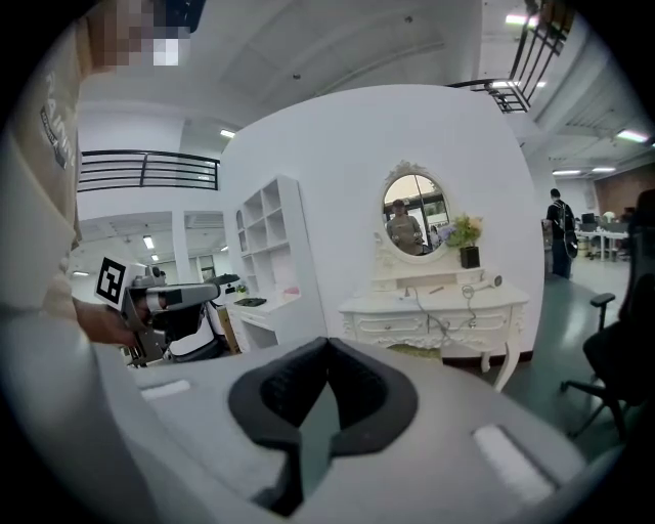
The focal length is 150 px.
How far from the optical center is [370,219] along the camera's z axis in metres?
1.18

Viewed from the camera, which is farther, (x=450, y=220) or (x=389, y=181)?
(x=389, y=181)

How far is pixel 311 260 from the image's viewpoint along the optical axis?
1.57 m

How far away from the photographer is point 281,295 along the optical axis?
4.996ft

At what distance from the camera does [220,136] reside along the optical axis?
2.90m

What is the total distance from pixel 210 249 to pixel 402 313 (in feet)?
15.57

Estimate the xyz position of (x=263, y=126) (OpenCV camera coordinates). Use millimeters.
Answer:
(-958, -1991, 1768)

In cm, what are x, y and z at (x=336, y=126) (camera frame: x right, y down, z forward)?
(7.7, -126.6, 119.0)

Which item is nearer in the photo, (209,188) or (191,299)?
(191,299)

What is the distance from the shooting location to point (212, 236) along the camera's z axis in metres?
3.74

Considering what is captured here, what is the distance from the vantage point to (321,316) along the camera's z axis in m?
1.61

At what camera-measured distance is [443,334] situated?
62.7 centimetres

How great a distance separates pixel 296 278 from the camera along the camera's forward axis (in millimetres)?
1403

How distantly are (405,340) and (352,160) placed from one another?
54.18 inches

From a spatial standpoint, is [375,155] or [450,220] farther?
[375,155]

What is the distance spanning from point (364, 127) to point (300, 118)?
89.1 cm

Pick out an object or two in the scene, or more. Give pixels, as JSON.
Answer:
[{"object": "hair dryer", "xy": [482, 284]}]

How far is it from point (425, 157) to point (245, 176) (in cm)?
244.9
